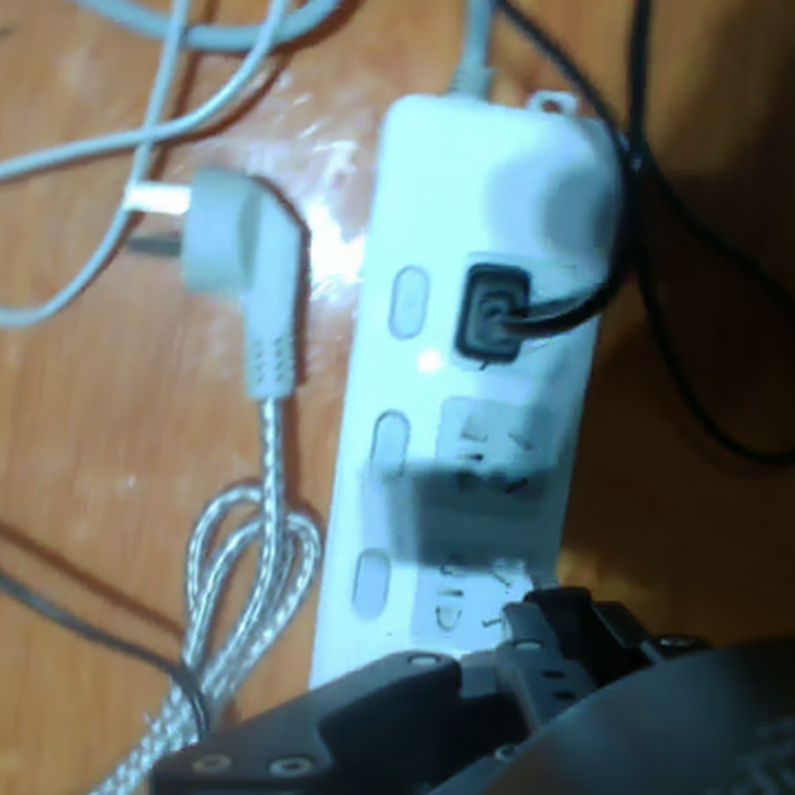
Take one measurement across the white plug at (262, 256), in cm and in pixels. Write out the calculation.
Real span ≈ 3.3 cm
Edge pixels: (206, 293), (303, 230)
Span in pixels = √((303 - 206)² + (293 - 230)²) = 116 px
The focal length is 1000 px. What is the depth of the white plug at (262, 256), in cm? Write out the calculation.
Distance = focal length × real span / span in pixels = 1000 × 3.3 / 116 = 28.4 cm
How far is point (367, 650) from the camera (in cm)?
30.3
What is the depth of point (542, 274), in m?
0.284
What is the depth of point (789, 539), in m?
0.326
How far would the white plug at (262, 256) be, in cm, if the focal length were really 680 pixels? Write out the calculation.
Distance = focal length × real span / span in pixels = 680 × 3.3 / 116 = 19.3 cm
